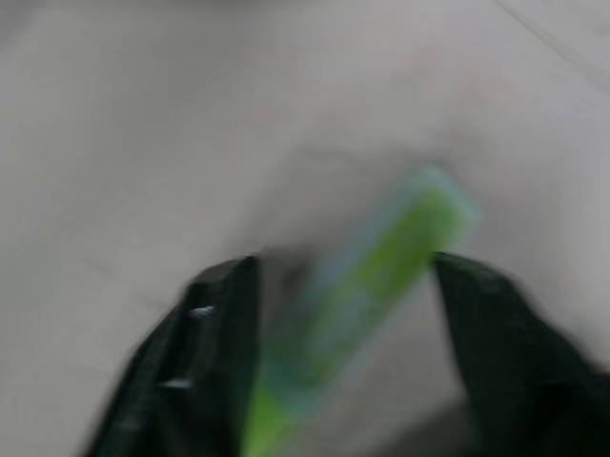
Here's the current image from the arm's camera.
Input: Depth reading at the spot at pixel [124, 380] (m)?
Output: Roughly 0.06m.
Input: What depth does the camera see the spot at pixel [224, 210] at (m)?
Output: Roughly 0.12m.
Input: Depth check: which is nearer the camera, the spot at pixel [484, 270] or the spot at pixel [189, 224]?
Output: The spot at pixel [484, 270].
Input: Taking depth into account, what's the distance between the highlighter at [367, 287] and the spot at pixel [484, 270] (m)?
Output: Roughly 0.04m.
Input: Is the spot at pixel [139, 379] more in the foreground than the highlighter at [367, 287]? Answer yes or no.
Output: Yes.
